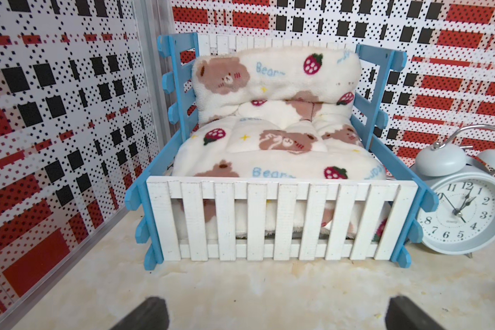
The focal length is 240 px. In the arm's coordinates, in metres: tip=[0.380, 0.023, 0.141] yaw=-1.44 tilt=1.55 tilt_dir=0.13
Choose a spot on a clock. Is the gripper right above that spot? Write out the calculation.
Clock: pixel (468, 220)
Where the gripper would land: below the image
Gap right in the image ≈ 0.241 m
Gap up in the image ≈ 0.170 m
Image right, in the arm's axes = (cos(yaw), sin(yaw)) = (cos(-1.44), sin(-1.44)) = (0.130, -0.991)
Image up, in the arm's axes = (-sin(yaw), cos(yaw)) = (0.991, 0.130)
Move = gap right · image right + gap up · image up = 0.241 · (0.130, -0.991) + 0.170 · (0.991, 0.130) = (0.200, -0.217) m
Goal = tip + move = (0.380, 0.023) + (0.200, -0.217) = (0.580, -0.194) m
Distance to move = √(0.200² + (-0.217)²) = 0.295 m
Lined up (within 0.02 m)? 0.295 ≥ 0.02, so no
